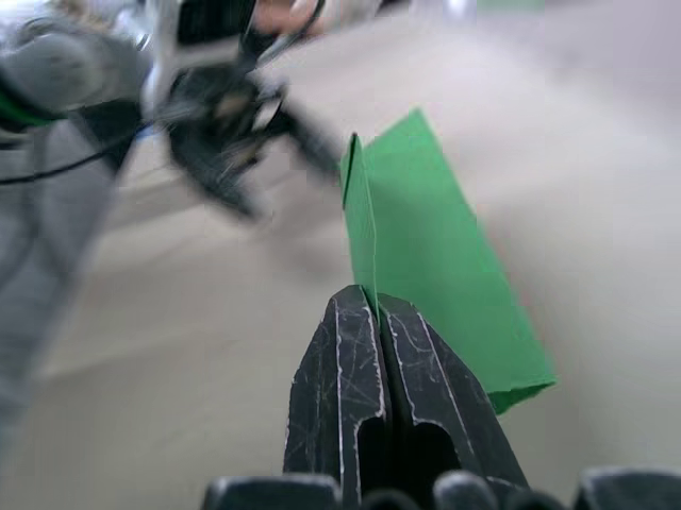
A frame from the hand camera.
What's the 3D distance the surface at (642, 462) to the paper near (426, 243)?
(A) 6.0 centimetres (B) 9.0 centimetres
B
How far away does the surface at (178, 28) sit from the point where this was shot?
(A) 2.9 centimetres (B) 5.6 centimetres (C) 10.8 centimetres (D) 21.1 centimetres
D
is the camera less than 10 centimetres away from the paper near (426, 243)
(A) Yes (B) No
B
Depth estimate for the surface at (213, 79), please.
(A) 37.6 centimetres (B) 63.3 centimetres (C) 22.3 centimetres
C
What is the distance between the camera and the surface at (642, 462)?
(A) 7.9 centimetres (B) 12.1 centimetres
B
